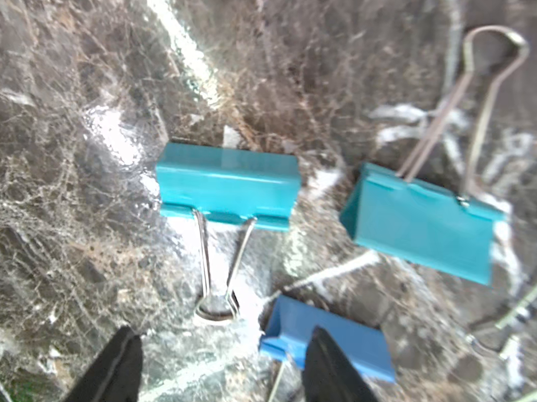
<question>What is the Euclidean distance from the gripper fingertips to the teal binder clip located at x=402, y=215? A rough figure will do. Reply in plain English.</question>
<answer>The distance from the fingertips to the teal binder clip located at x=402, y=215 is 0.08 m.</answer>
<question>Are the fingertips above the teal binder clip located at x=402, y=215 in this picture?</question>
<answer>No.</answer>
